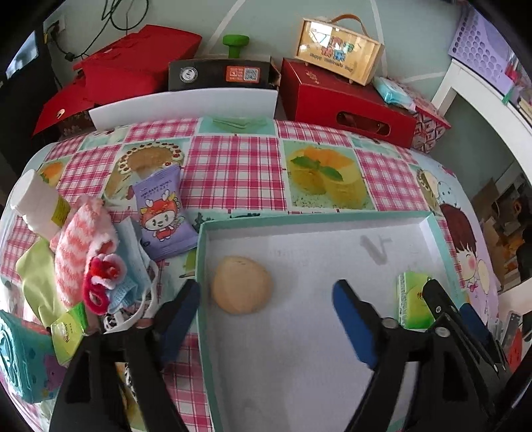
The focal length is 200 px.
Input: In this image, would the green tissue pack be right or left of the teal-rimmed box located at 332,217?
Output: right
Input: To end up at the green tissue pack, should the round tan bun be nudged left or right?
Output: right
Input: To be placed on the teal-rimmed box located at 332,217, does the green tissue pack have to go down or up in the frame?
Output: up
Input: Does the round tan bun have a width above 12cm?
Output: nope
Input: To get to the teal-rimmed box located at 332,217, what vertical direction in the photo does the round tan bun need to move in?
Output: up
